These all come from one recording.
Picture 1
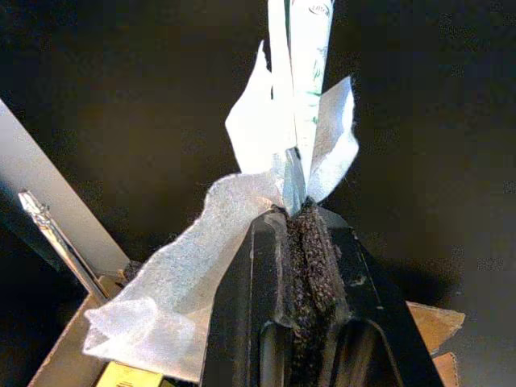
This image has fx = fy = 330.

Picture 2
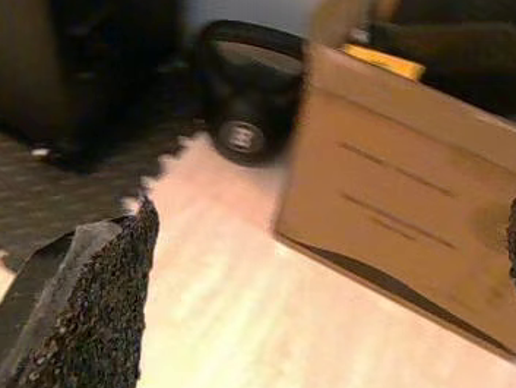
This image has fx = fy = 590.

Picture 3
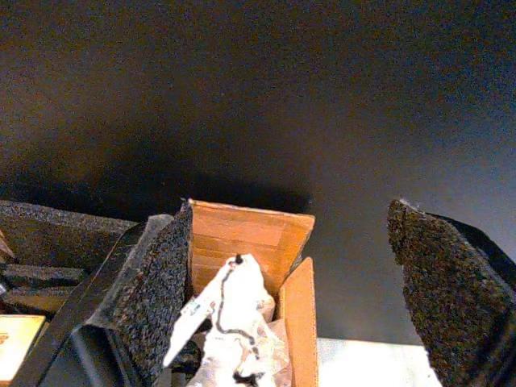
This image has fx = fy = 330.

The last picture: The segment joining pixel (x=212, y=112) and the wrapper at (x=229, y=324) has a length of 0.244 m.
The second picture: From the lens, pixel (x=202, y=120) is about 1.065 m away.
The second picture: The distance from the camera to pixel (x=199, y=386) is 0.780 m.
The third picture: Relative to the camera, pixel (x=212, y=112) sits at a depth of 0.291 m.
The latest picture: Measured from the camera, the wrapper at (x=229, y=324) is 0.382 m away.
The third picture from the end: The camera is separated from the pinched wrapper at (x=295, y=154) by 0.093 m.
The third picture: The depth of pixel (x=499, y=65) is 0.249 m.
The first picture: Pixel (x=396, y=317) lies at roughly 0.061 m from the camera.
